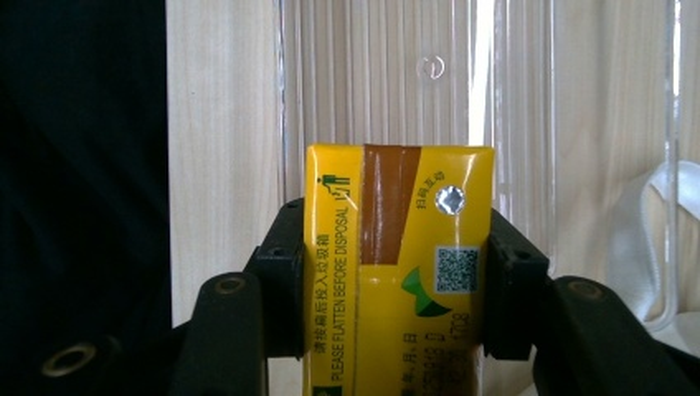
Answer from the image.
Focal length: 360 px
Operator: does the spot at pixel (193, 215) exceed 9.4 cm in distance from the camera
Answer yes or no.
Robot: Yes
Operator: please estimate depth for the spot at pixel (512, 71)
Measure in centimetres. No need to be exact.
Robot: 21 cm
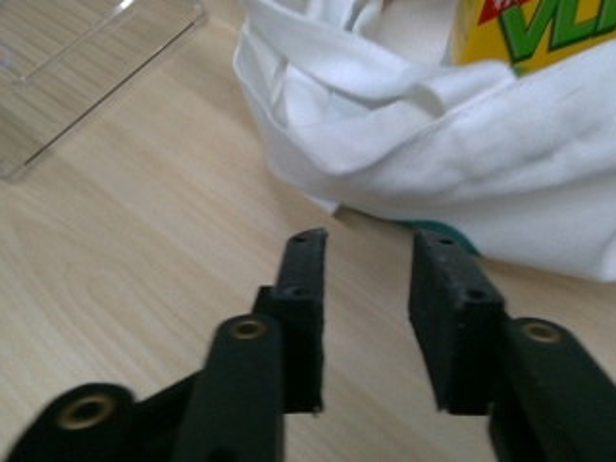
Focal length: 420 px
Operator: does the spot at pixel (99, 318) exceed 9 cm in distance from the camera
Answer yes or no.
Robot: Yes
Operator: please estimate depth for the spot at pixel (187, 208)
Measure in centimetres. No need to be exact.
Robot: 20 cm
